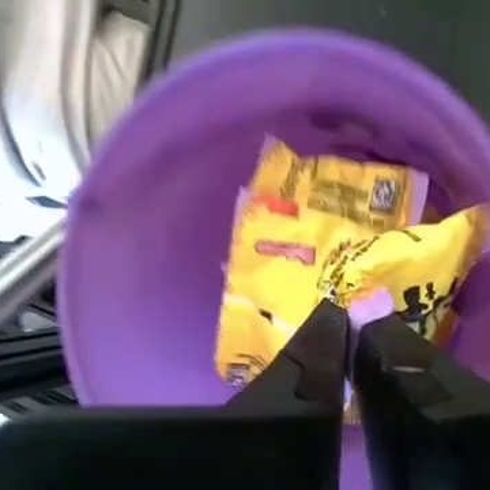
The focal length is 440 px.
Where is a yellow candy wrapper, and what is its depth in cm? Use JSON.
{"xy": [372, 192], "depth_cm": 14.4}
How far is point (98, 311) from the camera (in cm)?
15.3
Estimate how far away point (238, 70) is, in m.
0.135
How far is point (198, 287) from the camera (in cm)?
17.9
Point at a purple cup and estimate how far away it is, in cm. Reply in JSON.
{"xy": [315, 87], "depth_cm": 14.2}
